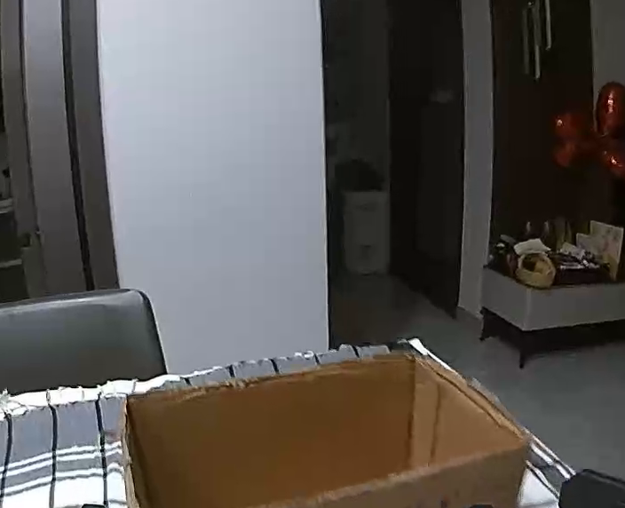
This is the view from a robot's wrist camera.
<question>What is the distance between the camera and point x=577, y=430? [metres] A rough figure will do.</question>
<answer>The depth is 1.8 meters.</answer>
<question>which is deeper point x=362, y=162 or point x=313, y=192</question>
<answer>Point x=362, y=162, it's more distant.</answer>
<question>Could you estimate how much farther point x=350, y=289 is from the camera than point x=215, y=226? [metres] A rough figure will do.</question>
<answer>Close to 2.0 meters.</answer>
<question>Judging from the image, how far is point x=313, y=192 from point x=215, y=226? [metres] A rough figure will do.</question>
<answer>~0.3 meters</answer>
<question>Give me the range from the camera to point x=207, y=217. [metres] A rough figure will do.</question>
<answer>That's 1.5 meters.</answer>
